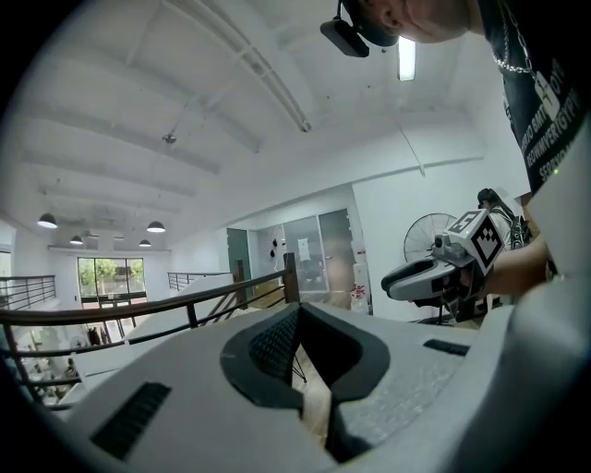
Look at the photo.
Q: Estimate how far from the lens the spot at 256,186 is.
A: Roughly 283.2 cm from the viewpoint.
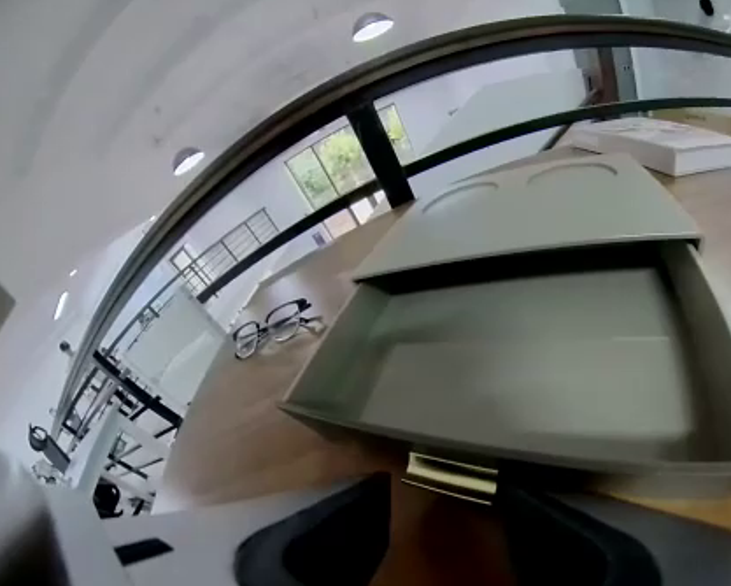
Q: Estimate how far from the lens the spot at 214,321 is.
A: Roughly 66.5 cm from the viewpoint.
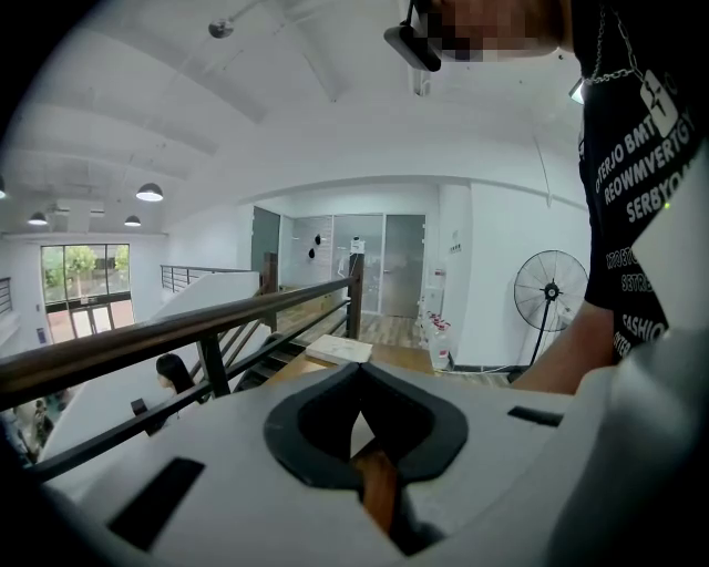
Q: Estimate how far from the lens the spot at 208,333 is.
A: Roughly 38.3 cm from the viewpoint.
